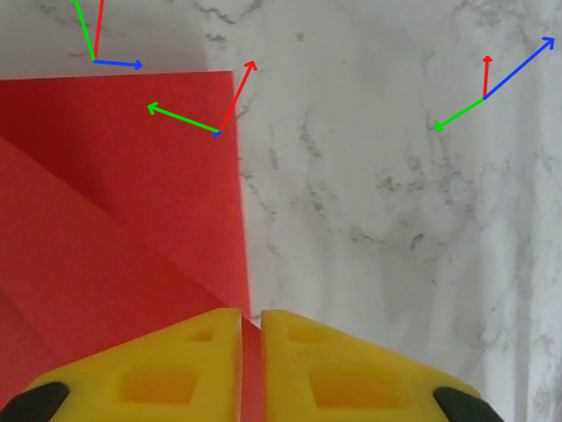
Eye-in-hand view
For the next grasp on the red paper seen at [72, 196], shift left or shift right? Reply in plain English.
Looks like left.
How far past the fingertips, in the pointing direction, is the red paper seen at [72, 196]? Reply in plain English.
It's 18 millimeters.
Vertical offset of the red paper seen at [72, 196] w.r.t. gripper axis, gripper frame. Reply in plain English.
Nudge it 20 millimeters up.
